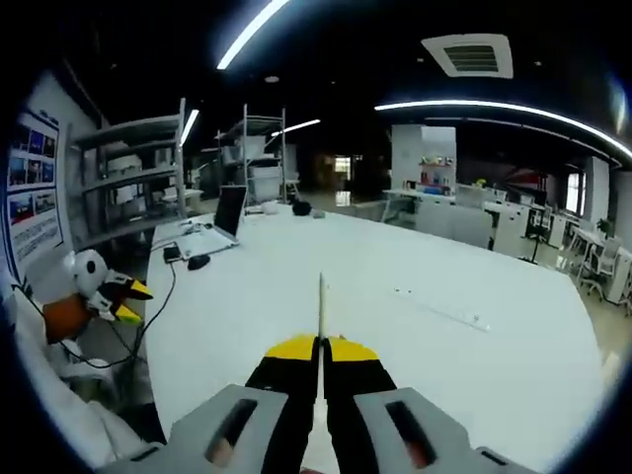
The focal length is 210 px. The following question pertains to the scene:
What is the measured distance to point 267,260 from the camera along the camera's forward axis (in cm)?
72.0

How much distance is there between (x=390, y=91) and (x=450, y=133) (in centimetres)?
142.3

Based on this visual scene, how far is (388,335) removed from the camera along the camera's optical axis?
0.368 metres

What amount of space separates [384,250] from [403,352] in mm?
512

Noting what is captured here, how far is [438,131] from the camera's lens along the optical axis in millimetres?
3272

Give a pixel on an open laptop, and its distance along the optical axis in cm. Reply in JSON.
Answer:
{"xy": [225, 215], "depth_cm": 95.2}

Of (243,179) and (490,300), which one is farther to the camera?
(243,179)

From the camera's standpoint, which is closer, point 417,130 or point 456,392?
point 456,392

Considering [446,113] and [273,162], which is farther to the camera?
[446,113]

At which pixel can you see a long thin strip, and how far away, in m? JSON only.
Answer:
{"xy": [442, 309], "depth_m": 0.421}

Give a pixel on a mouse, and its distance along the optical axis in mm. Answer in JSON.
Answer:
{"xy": [198, 262], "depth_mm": 652}

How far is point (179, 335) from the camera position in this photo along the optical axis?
1.104 ft

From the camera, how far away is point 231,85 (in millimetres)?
2598

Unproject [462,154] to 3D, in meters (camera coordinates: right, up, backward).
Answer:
(3.434, 2.035, -3.899)

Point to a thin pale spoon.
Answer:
[321,306]

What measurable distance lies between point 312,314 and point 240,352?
0.181 m

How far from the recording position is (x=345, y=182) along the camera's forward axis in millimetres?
5307

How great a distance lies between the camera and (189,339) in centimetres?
33.3

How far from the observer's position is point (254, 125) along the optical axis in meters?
2.626

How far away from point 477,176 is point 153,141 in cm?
654.3

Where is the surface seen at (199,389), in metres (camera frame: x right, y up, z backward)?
(-0.195, -0.244, -0.228)
